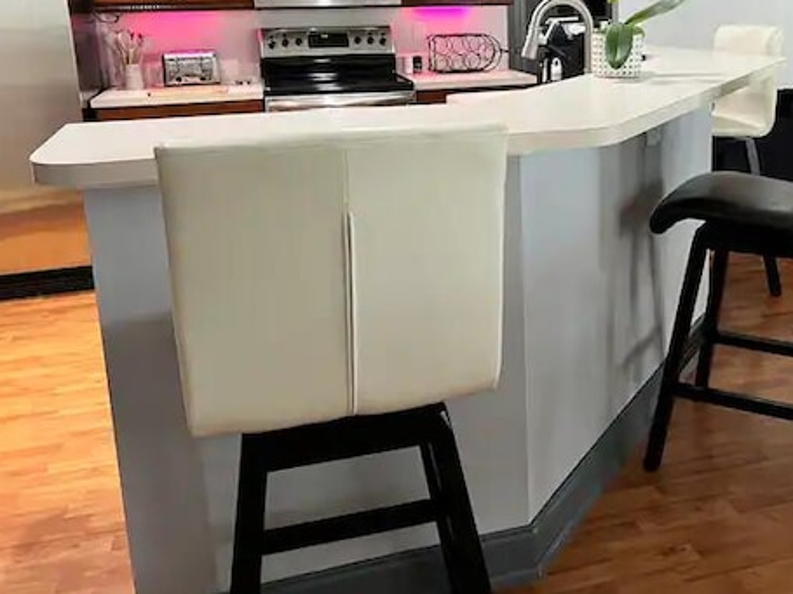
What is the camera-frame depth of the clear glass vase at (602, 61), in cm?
250.8
